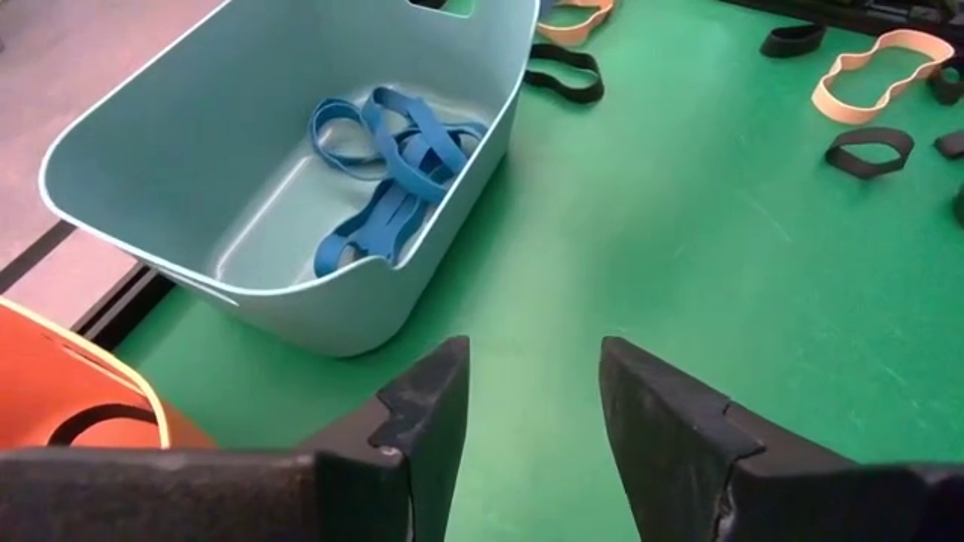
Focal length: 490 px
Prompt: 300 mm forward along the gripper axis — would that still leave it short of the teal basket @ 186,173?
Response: no

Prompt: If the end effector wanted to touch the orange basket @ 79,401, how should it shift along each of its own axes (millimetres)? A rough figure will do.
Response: left: 242, down: 105 and forward: 136

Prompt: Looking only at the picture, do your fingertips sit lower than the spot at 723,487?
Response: no

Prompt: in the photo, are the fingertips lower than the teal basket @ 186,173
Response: yes

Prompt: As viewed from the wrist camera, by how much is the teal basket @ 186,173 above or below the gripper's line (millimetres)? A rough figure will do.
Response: up: 11

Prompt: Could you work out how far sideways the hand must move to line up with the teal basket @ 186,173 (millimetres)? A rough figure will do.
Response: left: 202

